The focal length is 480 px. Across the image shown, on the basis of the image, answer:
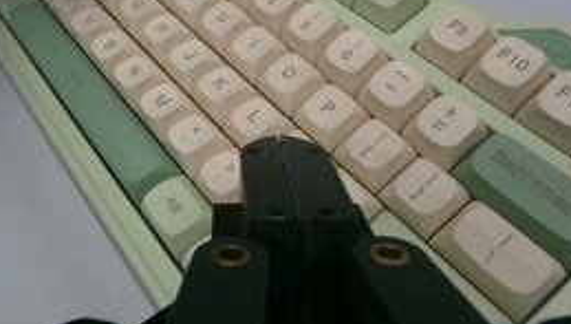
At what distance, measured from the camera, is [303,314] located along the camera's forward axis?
0.251 ft

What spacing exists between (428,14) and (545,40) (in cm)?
3.6

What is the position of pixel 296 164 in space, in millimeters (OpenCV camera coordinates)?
(2, 0, 93)

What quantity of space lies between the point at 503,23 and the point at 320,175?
0.363 feet

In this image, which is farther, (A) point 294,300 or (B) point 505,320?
(B) point 505,320

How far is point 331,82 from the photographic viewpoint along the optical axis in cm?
15.9

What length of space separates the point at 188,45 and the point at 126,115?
0.035 metres

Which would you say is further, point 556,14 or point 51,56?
point 556,14

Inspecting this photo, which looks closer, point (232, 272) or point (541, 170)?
point (232, 272)

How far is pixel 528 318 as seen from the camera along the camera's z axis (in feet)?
0.401

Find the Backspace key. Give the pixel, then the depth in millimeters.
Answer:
(536, 186), 129 millimeters

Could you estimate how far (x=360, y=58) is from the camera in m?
0.155

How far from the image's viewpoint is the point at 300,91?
15.6cm

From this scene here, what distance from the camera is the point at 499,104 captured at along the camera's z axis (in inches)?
5.80

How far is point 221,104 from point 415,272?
106 mm

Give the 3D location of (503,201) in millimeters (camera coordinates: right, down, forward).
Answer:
(56, 10, 130)

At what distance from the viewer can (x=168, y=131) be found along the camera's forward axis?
0.515ft

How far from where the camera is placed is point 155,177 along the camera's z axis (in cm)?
14.8
